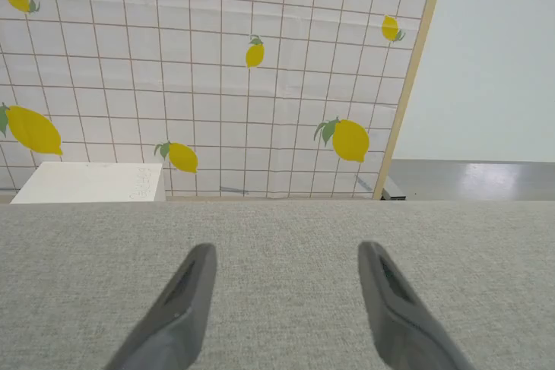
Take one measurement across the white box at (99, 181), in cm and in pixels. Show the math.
Physical span ~ 23.2 cm
Opposite edges: (25, 183), (162, 180)
Apparent span = sqrt((162 - 25)**2 + (183 - 180)**2) = 137 px
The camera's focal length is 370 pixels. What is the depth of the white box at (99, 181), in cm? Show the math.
Distance from the camera = focal length * physical span / apparent span = 370 * 23.2 / 137 = 62.7 cm
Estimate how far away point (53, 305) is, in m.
0.153
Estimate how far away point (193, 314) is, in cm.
8.4
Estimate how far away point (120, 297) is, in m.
0.160
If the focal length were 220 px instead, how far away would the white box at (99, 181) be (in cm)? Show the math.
Distance from the camera = focal length * physical span / apparent span = 220 * 23.2 / 137 = 37.3 cm
